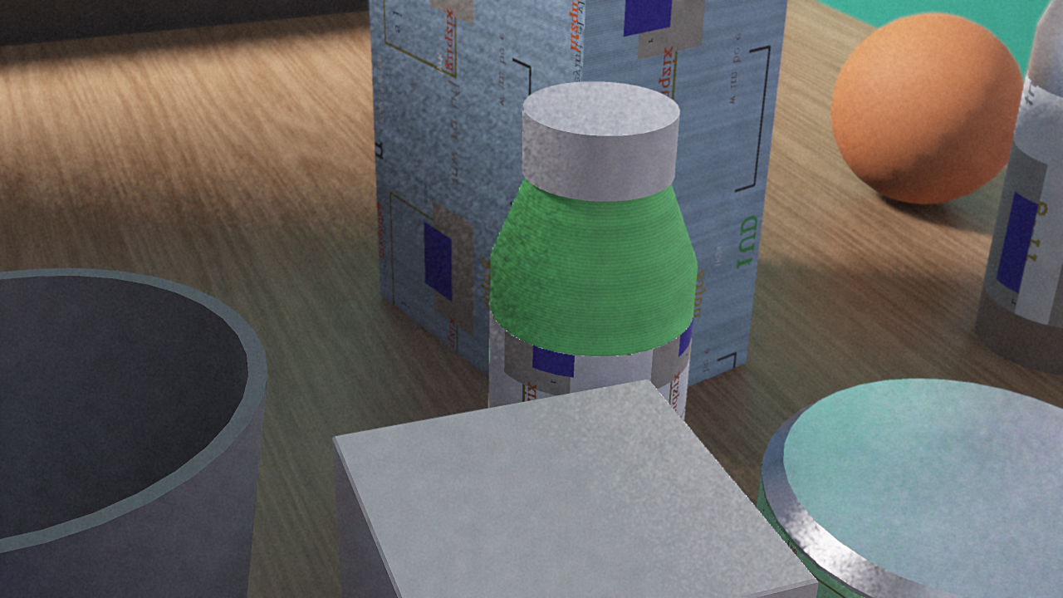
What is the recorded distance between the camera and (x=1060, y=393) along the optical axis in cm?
36.4

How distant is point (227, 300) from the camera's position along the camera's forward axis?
15.77 inches

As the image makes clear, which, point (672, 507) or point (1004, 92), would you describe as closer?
point (672, 507)

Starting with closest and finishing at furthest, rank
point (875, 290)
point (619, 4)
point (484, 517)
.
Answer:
1. point (484, 517)
2. point (619, 4)
3. point (875, 290)

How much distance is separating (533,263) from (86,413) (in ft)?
0.290

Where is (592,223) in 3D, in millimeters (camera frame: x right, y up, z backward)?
(11, 14, -246)

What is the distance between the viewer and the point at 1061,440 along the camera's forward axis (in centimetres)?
28.1

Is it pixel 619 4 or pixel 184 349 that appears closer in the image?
pixel 184 349

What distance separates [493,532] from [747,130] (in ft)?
0.528

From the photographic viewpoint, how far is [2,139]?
0.512m

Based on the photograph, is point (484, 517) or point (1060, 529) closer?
point (484, 517)

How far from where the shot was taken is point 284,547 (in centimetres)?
29.8

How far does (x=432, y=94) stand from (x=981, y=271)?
0.647 feet

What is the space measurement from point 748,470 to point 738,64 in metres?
0.101

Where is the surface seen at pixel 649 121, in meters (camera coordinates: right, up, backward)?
(0.022, 0.033, -0.245)

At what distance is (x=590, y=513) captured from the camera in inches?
8.36

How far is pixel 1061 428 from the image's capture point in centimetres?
28.5

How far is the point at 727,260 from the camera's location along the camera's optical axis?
350 millimetres

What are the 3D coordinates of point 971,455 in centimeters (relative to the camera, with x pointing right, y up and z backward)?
(9.2, -3.3, -27.5)

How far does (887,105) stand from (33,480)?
0.998ft

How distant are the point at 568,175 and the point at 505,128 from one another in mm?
83

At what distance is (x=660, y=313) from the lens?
253mm

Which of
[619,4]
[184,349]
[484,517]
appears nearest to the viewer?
[484,517]
